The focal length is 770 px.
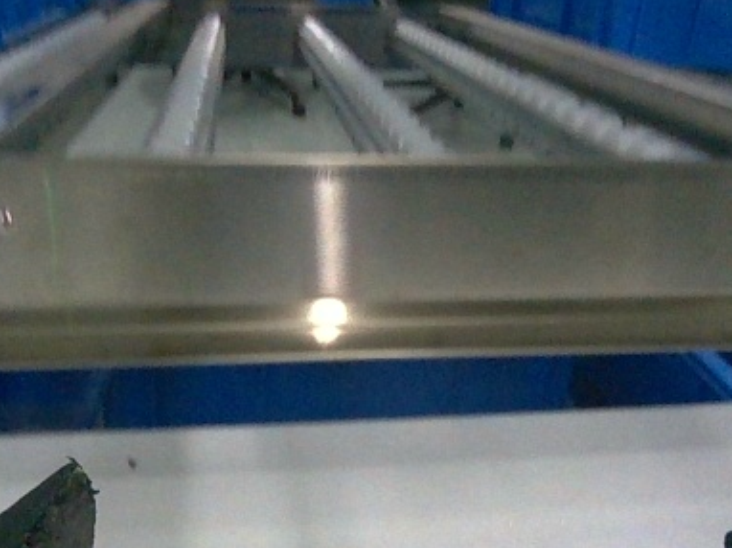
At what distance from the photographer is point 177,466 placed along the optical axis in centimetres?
39.9

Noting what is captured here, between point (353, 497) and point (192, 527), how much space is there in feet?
0.27

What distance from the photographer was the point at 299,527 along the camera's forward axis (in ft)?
1.22

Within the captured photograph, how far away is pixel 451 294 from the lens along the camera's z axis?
0.34 meters

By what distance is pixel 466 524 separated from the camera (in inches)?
15.11

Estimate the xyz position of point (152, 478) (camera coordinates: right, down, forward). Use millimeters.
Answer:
(-111, 106, 390)

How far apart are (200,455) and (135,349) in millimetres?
95

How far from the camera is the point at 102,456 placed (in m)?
0.40

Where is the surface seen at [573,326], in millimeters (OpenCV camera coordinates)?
(99, 26, 369)

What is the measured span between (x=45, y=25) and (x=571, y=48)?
57.6 cm

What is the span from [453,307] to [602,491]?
0.15 metres

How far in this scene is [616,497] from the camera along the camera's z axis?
0.41 m

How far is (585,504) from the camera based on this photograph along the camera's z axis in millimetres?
402

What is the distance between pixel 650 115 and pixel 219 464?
0.41m

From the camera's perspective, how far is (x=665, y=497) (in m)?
0.41

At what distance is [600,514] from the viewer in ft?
1.30

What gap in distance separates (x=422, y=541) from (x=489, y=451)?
78mm

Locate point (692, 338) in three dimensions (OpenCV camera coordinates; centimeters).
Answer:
(15.8, 3.2, 37.4)
